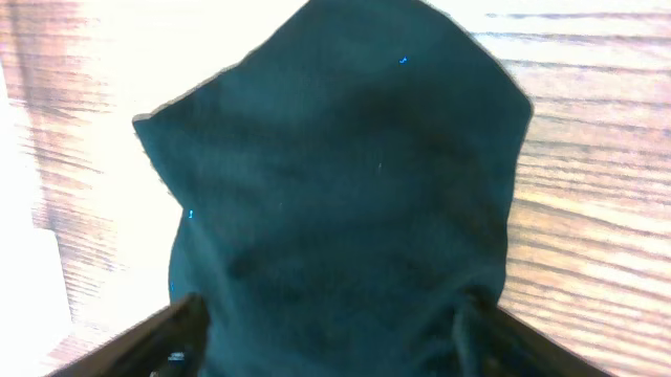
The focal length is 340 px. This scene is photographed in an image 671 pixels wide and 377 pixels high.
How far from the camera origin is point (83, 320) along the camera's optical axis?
0.209 meters

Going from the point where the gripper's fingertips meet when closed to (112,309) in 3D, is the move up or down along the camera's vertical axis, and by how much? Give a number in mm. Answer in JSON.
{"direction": "down", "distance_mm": 39}

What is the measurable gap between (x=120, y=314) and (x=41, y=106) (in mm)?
124

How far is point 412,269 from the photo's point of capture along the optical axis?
0.120m

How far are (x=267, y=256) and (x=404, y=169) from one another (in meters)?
0.057

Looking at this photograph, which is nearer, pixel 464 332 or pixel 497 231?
pixel 464 332

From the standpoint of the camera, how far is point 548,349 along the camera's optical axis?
6.2 cm

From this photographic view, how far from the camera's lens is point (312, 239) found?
119mm

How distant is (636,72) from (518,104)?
43 millimetres

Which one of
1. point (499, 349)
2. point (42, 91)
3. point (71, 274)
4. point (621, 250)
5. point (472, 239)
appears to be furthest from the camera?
point (71, 274)

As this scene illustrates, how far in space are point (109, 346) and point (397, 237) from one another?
0.285 ft

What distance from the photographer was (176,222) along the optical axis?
0.179 meters

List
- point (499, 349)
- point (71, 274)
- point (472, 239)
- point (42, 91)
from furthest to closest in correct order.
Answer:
point (71, 274) > point (42, 91) > point (472, 239) > point (499, 349)

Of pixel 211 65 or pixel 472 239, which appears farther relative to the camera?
pixel 211 65

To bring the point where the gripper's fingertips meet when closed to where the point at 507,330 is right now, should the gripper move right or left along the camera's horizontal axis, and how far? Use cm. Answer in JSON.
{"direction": "right", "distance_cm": 3.6}

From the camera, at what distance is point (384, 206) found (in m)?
0.119

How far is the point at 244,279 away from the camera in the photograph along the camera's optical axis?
0.395 ft

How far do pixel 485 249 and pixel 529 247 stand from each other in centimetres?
4.0

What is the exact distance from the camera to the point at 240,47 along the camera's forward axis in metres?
0.151

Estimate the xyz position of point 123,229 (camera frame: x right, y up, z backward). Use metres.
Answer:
(-0.116, -0.024, -0.187)

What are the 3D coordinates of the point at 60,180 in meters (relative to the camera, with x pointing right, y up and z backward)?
(-0.150, 0.004, -0.186)

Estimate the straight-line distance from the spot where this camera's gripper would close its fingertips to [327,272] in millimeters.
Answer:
26

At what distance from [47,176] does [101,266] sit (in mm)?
58

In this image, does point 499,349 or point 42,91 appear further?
point 42,91

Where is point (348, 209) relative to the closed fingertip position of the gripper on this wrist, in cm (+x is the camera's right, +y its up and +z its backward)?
(0.6, 2.7, -2.4)

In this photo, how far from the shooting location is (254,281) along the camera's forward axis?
0.120 meters

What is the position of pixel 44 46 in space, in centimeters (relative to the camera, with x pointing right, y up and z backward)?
(-14.3, 7.0, -16.8)
